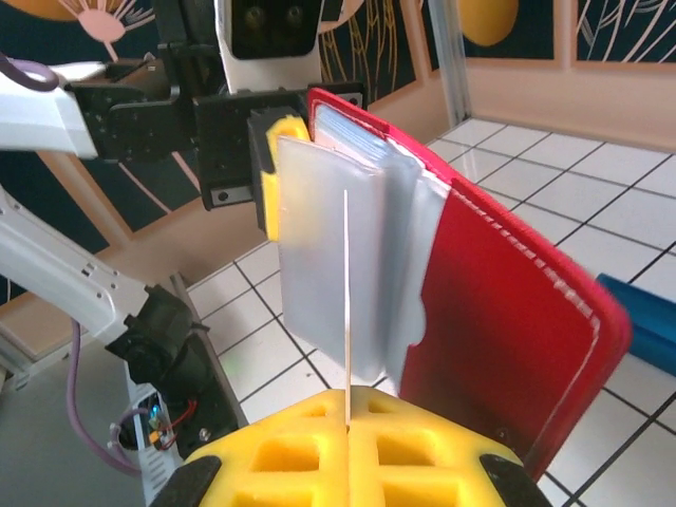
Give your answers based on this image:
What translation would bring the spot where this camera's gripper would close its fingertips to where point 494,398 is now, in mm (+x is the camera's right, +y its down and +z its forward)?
(37, 1, 10)

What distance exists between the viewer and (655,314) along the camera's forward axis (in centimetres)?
39.0

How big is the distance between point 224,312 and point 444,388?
580 mm

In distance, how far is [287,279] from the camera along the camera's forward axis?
188mm

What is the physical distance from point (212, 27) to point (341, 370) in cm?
37.9

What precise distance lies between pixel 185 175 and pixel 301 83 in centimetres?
58.0

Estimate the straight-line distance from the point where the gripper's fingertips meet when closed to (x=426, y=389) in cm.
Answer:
5.3

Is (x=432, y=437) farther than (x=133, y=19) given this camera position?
No

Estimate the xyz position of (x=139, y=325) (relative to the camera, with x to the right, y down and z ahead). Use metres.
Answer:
(-0.212, 0.073, 0.445)

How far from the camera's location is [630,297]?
0.408m

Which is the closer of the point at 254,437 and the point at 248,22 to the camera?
the point at 254,437

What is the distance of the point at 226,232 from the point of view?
824 millimetres

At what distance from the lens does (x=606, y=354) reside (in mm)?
72

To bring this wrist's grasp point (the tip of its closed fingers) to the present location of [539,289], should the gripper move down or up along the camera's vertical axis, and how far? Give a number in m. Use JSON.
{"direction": "up", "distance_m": 0.028}

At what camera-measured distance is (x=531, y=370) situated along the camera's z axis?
89 millimetres

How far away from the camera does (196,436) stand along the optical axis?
1.572 feet

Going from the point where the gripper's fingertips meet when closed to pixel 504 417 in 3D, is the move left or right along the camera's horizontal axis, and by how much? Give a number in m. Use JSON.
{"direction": "right", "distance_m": 0.038}

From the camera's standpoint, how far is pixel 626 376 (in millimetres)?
387

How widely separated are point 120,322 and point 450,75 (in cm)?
83.9

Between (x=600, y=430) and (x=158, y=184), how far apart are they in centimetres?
71.4

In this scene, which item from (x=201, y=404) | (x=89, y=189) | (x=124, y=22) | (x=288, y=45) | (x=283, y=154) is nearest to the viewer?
(x=283, y=154)

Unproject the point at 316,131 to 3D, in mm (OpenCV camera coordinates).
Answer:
(-9, -53, 176)

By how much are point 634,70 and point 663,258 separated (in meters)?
0.341

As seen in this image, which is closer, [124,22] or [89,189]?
[124,22]

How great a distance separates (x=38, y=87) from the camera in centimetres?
28.0

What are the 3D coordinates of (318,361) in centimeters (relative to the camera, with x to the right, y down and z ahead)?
(-2.4, 13.0, 52.1)

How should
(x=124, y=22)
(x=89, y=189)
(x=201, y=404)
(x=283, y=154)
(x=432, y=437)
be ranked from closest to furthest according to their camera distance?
(x=432, y=437)
(x=283, y=154)
(x=201, y=404)
(x=124, y=22)
(x=89, y=189)
